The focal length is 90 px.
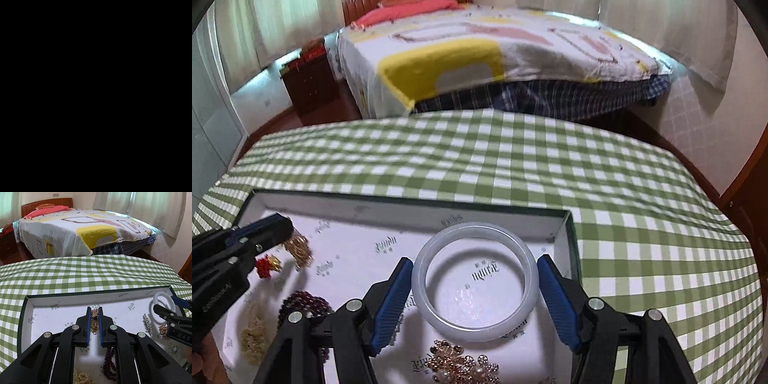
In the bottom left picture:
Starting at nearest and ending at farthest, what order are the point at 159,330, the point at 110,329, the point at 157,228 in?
the point at 110,329, the point at 159,330, the point at 157,228

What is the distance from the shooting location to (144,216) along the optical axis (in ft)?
3.016

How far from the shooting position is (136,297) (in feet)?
0.590

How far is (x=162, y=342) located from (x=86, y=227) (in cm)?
41.6

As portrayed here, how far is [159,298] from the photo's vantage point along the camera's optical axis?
195mm

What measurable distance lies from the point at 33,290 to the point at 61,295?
9.2 centimetres

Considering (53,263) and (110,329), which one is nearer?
(110,329)

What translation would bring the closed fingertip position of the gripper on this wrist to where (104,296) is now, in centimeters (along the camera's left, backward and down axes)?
(-1.7, -2.5, -2.0)

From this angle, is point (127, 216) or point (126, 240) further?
point (127, 216)

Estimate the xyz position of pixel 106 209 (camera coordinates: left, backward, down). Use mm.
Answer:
(-204, -1216, -1445)

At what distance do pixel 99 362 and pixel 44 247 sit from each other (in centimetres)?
57.8

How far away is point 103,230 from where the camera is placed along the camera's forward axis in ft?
1.033

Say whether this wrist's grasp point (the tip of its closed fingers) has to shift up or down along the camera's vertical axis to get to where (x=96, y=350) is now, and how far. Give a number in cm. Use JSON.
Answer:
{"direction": "down", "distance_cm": 6.2}

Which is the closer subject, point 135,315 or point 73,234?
point 135,315

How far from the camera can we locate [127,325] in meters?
0.147

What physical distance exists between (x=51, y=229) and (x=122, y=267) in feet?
1.147

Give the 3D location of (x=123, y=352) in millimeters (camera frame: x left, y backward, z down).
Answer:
(-18, -47, 42)

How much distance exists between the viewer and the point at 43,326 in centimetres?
12.6

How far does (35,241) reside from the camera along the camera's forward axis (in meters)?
0.507

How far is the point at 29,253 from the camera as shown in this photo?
3.710 ft

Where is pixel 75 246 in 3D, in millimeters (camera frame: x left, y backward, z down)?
(68, -278, -141)

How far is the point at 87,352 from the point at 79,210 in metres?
1.816

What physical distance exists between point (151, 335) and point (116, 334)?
0.415 ft

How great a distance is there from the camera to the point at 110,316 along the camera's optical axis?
15.6 centimetres

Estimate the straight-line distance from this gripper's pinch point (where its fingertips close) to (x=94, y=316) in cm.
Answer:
0.8

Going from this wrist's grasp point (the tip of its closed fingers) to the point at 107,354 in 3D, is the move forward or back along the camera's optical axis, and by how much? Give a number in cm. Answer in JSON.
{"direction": "back", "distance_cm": 2.5}

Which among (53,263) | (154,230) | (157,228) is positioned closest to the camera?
(53,263)
